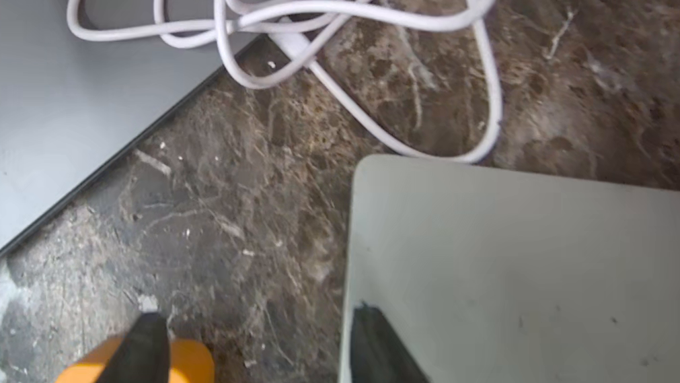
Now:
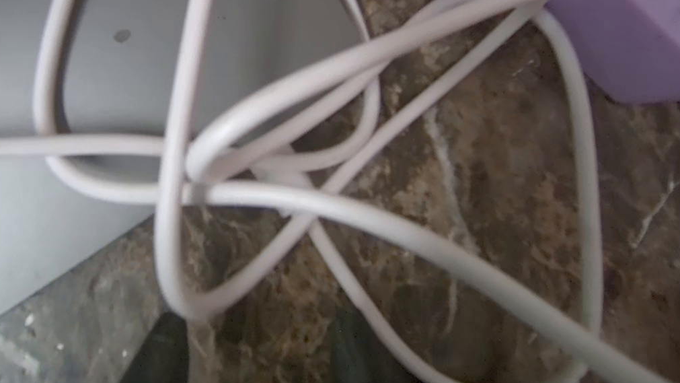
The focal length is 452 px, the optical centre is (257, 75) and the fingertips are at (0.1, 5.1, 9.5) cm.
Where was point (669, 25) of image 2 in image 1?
out of view
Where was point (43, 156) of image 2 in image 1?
[160, 34]
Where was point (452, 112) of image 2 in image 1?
out of view
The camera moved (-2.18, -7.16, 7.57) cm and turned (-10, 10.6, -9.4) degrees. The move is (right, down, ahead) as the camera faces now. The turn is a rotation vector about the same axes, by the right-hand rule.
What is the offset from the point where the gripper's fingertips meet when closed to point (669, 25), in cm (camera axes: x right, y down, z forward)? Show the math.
In image 1: out of view, so can't triangulate
Depth ≈ 10.5 cm
Right of the camera = (x − centre x) × depth / focal length = (669 − 257) × 10.5 / 452 = 9.6 cm
Down from the camera = (y − centre y) × depth / focal length = (25 − 75) × 10.5 / 452 = -1.2 cm
Offset = (right, down, depth) − fingertips = (9.6, -1.2, 10.5) − (0.1, 5.1, 9.5) = (9.5, -6.3, 1.0) cm
Would the fingertips close on that exact spot? no
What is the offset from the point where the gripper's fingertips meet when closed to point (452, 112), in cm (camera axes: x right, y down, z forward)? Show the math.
In image 1: out of view, so can't triangulate
Depth ≈ 12.9 cm
Right of the camera = (x − centre x) × depth / focal length = (452 − 257) × 12.9 / 452 = 5.6 cm
Down from the camera = (y − centre y) × depth / focal length = (112 − 75) × 12.9 / 452 = 1.1 cm
Offset = (right, down, depth) − fingertips = (5.6, 1.1, 12.9) − (0.1, 5.1, 9.5) = (5.5, -4.0, 3.4) cm
Would the fingertips close on that exact spot? no
